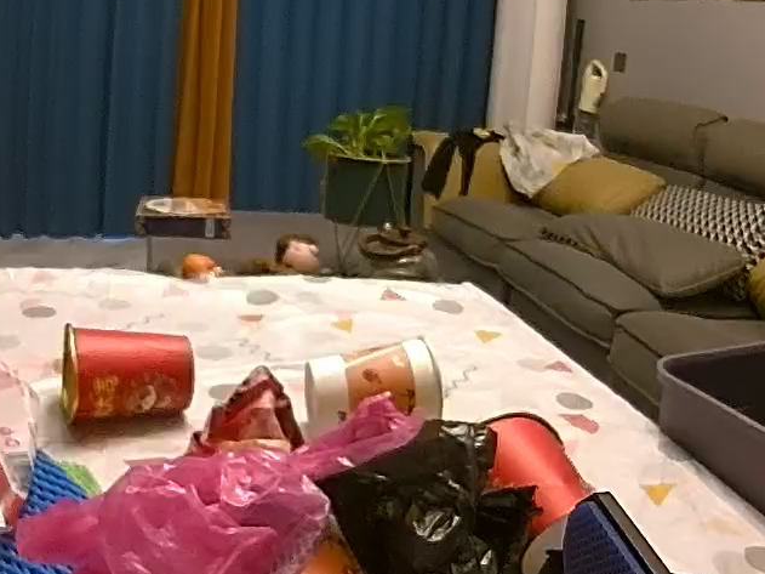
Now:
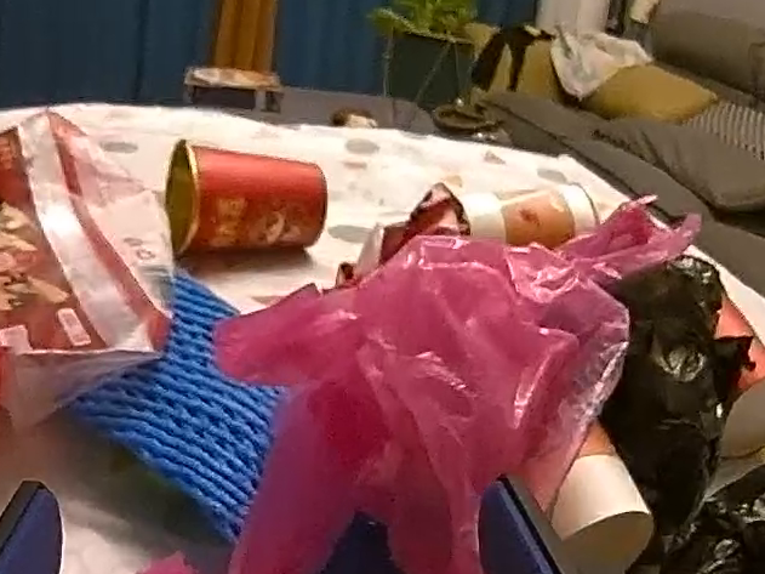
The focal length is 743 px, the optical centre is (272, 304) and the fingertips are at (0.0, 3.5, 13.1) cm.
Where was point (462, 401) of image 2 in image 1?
out of view
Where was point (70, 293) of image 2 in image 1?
out of view
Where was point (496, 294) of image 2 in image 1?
[185, 509]
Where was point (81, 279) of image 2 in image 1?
out of view
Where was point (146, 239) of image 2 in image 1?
[14, 429]
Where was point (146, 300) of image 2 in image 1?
[6, 483]
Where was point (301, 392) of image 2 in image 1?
[73, 571]
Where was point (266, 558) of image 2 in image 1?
out of view
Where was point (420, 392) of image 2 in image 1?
out of view
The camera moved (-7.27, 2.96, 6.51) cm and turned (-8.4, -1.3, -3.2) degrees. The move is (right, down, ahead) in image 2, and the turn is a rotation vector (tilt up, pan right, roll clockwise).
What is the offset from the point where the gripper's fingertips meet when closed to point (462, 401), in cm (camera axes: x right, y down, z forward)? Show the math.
Same point in image 1: out of view, so can't triangulate
Depth ≈ 15.0 cm
Right of the camera = (x - centre x) × depth / focal length = (462 - 272) × 15.0 / 743 = 3.8 cm
Down from the camera = (y - centre y) × depth / focal length = (401 - 304) × 15.0 / 743 = 2.0 cm
Offset = (right, down, depth) - fingertips = (3.8, 2.0, 15.0) - (0.0, 3.5, 13.1) = (3.8, -1.5, 1.9) cm
If I closed now, would that point be between the fingertips? no
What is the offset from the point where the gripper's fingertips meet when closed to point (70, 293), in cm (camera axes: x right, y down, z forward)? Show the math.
Same point in image 1: out of view, so can't triangulate
Depth ≈ 26.9 cm
Right of the camera ≈ -7.5 cm
Down from the camera ≈ -0.4 cm
Offset = (right, down, depth) - fingertips = (-7.5, -0.4, 26.9) - (0.0, 3.5, 13.1) = (-7.5, -3.9, 13.8) cm
If I closed now, would that point be between the fingertips? no
